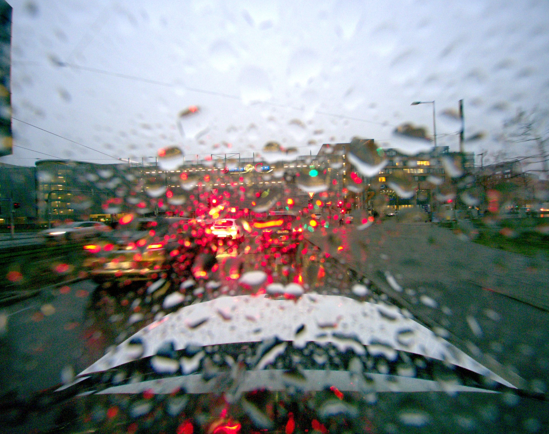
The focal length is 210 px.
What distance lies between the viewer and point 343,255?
7639 mm

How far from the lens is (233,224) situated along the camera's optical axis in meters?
12.6

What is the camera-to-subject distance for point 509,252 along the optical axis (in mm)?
6169

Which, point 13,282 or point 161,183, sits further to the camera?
point 161,183

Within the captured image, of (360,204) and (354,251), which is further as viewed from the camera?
(360,204)

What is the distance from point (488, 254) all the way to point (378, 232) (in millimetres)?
7505

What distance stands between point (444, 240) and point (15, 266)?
15.9 meters

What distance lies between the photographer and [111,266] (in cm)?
425

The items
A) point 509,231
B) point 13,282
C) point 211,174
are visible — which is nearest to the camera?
point 13,282

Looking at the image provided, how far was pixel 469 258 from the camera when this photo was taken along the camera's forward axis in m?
5.93

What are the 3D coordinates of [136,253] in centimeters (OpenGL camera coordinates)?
(-301, -80, -438)

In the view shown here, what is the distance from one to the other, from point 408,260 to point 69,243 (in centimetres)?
2009

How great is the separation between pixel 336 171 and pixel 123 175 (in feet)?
290

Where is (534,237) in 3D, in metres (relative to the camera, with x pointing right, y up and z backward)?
(10.61, -0.88, -8.50)

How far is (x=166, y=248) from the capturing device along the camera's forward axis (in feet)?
14.8

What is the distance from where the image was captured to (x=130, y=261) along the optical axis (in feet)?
14.2

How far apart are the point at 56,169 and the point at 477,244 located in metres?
116

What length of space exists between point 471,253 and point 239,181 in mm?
74345

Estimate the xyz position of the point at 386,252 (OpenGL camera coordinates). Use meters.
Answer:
(3.87, -1.30, -7.35)

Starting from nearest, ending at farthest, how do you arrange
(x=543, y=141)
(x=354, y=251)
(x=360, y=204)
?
(x=354, y=251) → (x=543, y=141) → (x=360, y=204)

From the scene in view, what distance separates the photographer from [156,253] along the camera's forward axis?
14.4ft

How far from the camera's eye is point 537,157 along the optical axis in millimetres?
8755

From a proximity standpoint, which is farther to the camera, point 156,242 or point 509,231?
point 509,231
